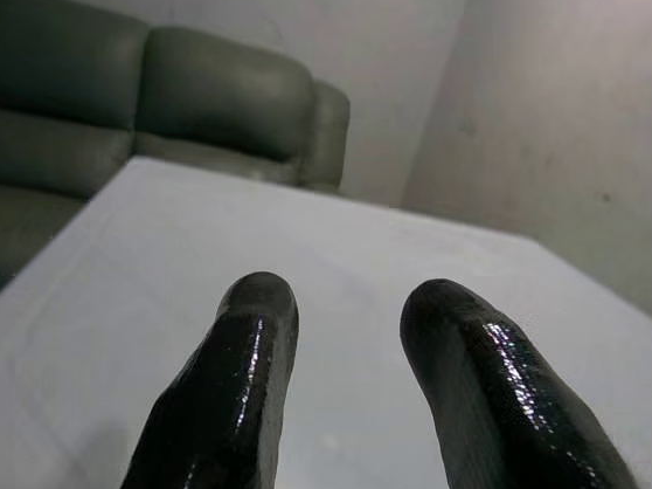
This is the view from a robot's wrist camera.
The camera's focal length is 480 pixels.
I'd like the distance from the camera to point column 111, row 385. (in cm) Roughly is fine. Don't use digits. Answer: Twenty-seven centimetres.
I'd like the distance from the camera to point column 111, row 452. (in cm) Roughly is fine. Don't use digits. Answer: Twenty-three centimetres.
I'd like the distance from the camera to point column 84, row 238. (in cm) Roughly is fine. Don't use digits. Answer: Forty-four centimetres.
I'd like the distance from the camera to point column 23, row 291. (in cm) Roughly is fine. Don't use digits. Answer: Thirty-three centimetres.
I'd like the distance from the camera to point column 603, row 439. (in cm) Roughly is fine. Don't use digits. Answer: Six centimetres.
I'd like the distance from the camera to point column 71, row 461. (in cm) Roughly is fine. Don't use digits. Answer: Twenty-two centimetres.
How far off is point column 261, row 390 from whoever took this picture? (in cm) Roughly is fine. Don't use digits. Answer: Six centimetres.
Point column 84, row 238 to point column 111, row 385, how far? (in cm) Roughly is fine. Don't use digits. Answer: Twenty-two centimetres.
